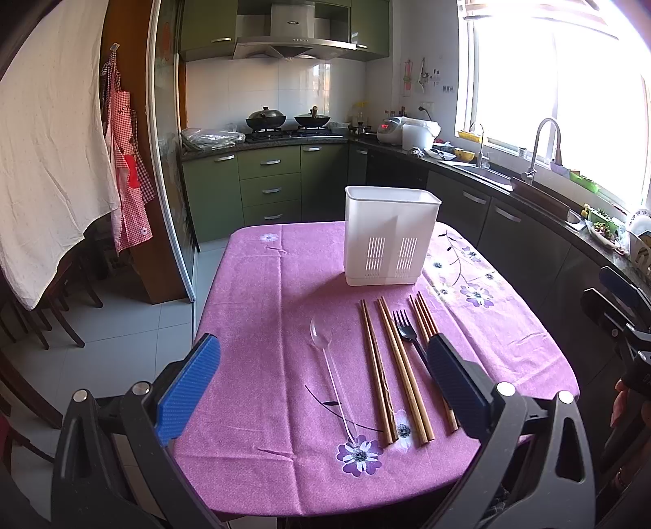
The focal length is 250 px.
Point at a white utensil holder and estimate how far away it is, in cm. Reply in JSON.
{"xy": [389, 223], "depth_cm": 35.8}
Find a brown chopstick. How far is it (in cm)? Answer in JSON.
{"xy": [387, 419], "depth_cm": 23.3}
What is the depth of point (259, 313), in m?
0.37
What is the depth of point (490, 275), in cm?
45.9
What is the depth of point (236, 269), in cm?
46.3
